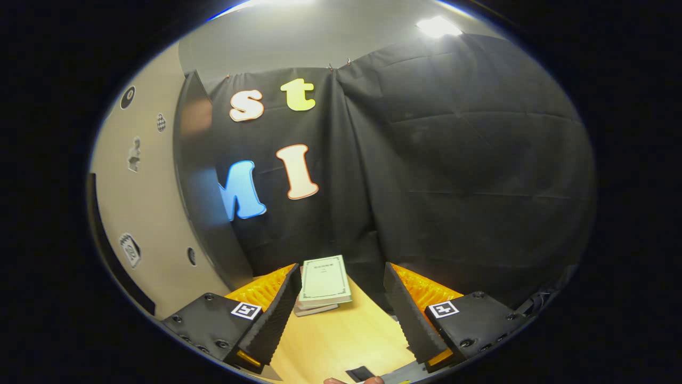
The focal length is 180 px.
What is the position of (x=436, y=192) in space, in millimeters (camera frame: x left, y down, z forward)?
(-396, -18, 638)

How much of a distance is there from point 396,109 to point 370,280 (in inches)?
42.56

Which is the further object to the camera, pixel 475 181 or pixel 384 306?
pixel 384 306

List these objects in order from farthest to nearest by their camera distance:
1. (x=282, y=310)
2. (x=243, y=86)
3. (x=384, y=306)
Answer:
(x=384, y=306), (x=243, y=86), (x=282, y=310)

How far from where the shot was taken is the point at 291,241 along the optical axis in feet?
2.789

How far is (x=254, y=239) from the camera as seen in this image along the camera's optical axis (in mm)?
756

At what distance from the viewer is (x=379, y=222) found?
81.0 centimetres

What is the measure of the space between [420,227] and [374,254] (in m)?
0.319

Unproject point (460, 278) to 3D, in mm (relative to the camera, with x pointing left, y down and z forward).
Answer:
(-550, 436, 564)

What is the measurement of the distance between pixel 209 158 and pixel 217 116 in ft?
1.354

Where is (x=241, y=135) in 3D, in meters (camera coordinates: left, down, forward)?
(0.504, -0.343, 0.703)

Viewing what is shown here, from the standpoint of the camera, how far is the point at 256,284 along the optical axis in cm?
9.9

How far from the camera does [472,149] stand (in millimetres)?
489

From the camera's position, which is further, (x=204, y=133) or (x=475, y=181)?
(x=475, y=181)

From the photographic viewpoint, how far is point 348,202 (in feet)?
2.993

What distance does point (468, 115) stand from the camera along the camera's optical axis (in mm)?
457

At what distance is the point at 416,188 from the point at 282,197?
641mm

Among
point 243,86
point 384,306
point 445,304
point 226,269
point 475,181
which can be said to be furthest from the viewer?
point 384,306

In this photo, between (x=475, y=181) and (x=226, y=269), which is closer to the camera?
(x=226, y=269)

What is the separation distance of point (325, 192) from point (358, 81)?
76.5 cm

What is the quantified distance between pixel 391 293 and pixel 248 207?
0.792 m

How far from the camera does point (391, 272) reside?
0.409 ft

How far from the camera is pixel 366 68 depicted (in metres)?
0.717
